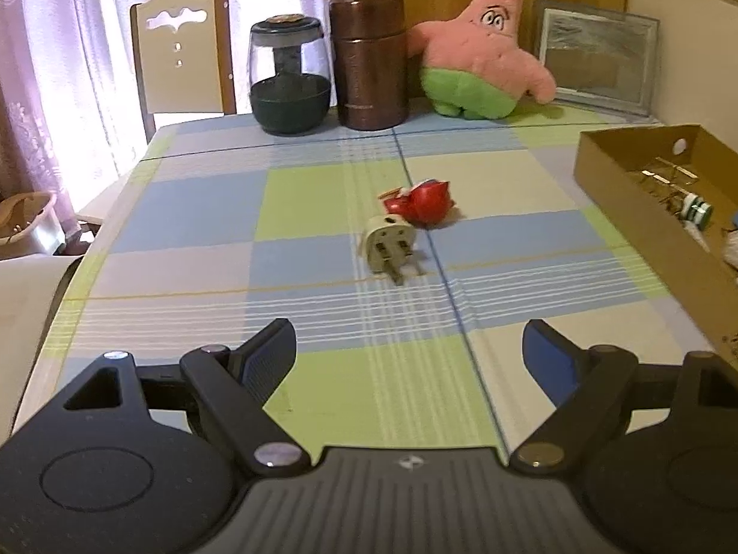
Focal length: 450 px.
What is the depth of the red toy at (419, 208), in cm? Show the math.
Real size ≈ 4.2 cm
Endpoints: (413, 186), (424, 226)
Size in the image = √((424 − 413)² + (226 − 186)²) = 41 px
Depth = focal length × real size ÷ size in the image = 450 × 4.2 ÷ 41 = 46.1 cm
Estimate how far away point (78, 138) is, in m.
1.374
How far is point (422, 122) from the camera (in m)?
0.664
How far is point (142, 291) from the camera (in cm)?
37.2
